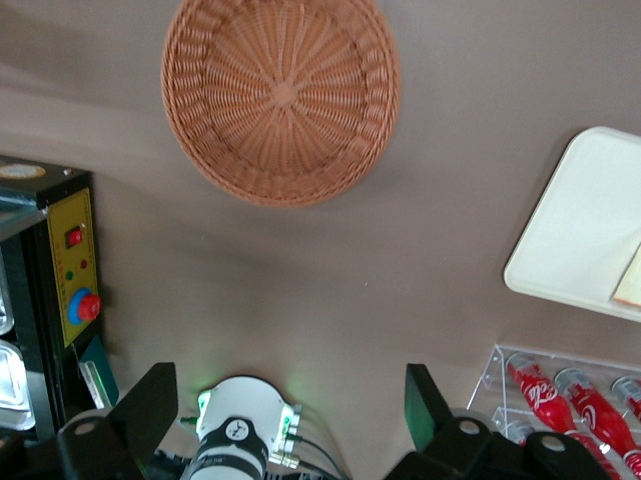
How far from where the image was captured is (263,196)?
53.1 cm

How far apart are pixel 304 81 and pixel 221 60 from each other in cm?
11.1

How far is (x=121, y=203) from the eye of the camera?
603 millimetres

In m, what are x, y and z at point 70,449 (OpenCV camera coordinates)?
(-0.063, 0.051, 0.096)

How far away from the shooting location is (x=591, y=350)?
683 mm

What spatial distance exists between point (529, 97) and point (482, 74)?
2.85 inches

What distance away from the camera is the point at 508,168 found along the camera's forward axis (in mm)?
555

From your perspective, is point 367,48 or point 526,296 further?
point 526,296

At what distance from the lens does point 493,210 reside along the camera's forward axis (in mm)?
582

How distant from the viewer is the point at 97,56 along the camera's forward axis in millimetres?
516

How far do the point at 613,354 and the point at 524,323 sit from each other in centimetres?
18.0

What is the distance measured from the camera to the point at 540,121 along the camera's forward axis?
20.74 inches

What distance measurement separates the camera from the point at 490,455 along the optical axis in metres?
0.098

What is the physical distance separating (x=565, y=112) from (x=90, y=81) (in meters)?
0.648

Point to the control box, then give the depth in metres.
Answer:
[66, 270], 0.557 metres

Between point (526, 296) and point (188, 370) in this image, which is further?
point (188, 370)

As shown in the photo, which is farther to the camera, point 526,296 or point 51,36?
point 526,296

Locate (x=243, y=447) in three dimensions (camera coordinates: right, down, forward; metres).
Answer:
(-0.126, 0.320, 0.611)
